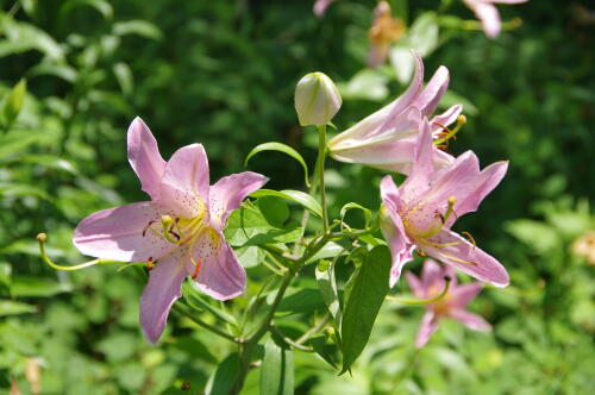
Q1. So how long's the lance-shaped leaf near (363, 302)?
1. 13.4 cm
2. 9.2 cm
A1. 2.

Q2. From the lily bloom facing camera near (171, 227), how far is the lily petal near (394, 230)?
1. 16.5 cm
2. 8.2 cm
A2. 1.

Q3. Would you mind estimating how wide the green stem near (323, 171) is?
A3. 0.5 cm.

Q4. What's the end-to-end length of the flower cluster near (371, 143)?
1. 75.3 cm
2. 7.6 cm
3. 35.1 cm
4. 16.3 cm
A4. 3.

